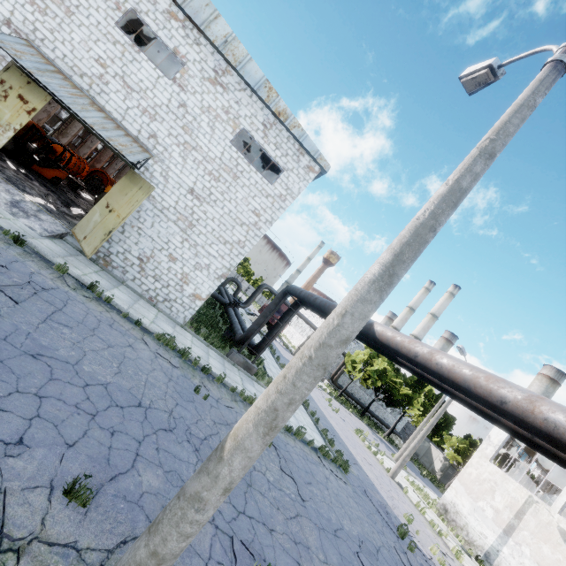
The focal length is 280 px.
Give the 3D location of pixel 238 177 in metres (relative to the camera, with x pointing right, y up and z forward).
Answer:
(-2.25, 5.31, 14.23)

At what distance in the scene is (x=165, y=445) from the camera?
6121 mm

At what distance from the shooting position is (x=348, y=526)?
29.9 ft

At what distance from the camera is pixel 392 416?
47.0 metres

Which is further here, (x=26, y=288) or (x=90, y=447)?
(x=26, y=288)

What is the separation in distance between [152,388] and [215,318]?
36.7ft

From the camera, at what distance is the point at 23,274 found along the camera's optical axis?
24.5ft

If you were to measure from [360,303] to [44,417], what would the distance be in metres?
5.32

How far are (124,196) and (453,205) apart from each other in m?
12.6

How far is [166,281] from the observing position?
14.0m

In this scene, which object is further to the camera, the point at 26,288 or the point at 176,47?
the point at 176,47

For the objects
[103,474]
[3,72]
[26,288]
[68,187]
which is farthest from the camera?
[68,187]

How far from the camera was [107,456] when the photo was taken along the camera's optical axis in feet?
15.9

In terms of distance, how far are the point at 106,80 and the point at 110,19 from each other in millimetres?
2457

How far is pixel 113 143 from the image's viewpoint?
11344 mm

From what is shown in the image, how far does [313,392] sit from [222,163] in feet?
71.0

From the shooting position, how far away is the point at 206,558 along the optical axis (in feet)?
15.1

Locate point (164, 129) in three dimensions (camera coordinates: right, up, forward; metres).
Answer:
(-5.46, 7.10, 13.09)

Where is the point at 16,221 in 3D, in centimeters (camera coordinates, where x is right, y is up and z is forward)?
(-969, 223, 1028)

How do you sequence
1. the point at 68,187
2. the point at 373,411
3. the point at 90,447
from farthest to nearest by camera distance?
1. the point at 373,411
2. the point at 68,187
3. the point at 90,447

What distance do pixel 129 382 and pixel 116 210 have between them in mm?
7894

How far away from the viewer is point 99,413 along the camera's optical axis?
5.52 meters

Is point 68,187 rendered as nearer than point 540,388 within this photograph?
Yes
